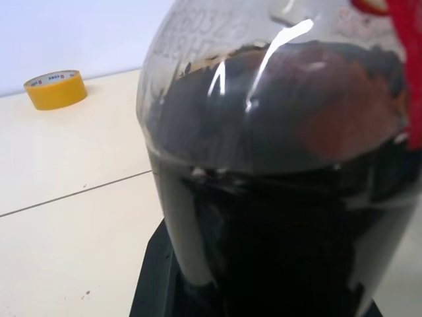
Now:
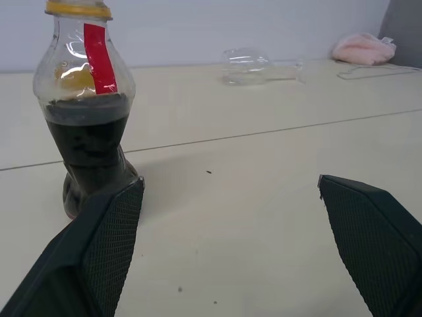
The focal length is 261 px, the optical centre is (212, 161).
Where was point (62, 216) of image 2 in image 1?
out of view
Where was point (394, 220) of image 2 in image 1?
on the gripper
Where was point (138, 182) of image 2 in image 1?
on the gripper
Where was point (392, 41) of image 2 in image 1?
out of view
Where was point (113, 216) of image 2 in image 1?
on the gripper
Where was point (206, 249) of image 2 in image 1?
out of view
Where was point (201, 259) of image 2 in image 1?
out of view
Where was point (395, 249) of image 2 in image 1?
on the gripper
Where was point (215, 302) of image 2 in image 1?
out of view
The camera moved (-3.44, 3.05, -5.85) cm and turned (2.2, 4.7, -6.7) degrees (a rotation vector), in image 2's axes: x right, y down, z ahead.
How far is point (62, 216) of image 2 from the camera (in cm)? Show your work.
Same point in image 1: out of view, so can't triangulate
Estimated depth ≈ 18.5 cm
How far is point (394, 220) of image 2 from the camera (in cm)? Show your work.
Same point in image 1: it moves with the camera, so can't triangulate
Estimated depth ≈ 6.5 cm
